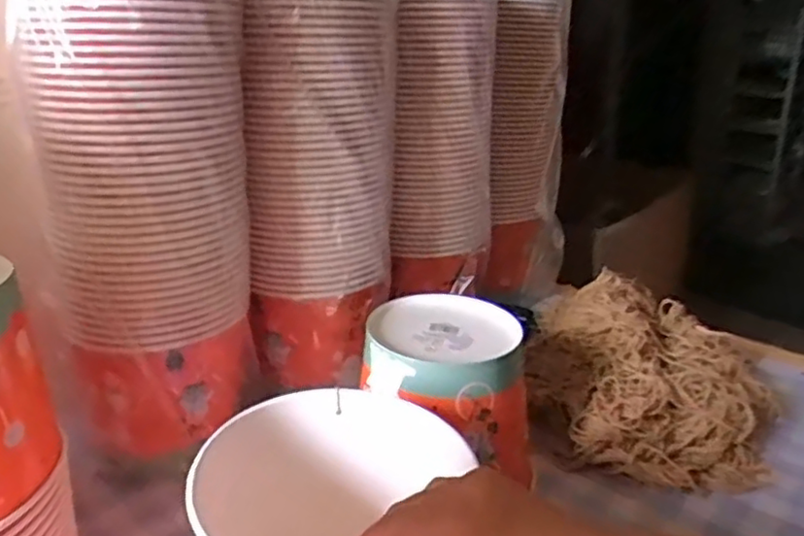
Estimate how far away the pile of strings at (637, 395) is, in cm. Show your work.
Opposite edges: (526, 393), (774, 393)
Real span ≈ 26.0 cm
Span in pixels = 774 - 526 = 248 px
Focal length ≈ 630 px
Depth = focal length × real span / span in pixels = 630 × 26.0 / 248 = 66.0 cm
